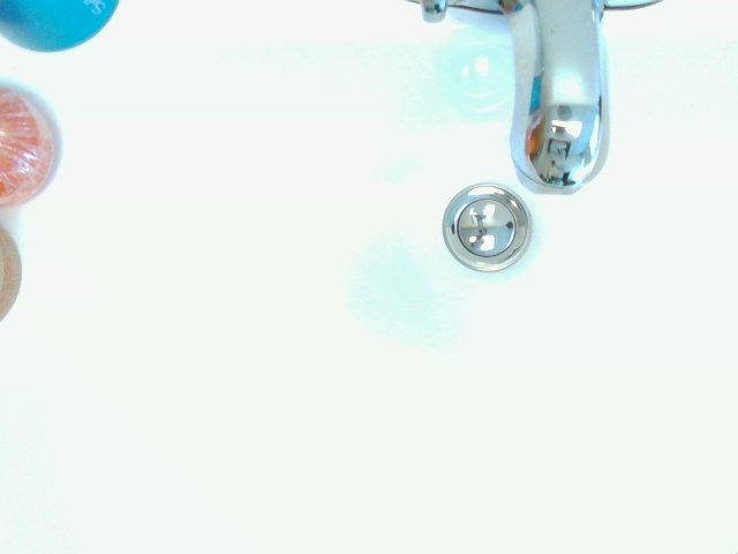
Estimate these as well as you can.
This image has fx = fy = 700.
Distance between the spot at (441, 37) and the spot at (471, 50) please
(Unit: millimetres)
About 25 mm.
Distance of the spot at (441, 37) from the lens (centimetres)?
55.0 cm from the camera.
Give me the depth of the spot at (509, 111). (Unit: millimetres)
546 mm from the camera.
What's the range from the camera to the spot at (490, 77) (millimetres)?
546 mm from the camera.
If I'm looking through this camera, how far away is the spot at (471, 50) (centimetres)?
It's about 54.8 cm away.
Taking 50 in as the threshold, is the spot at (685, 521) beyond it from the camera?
No
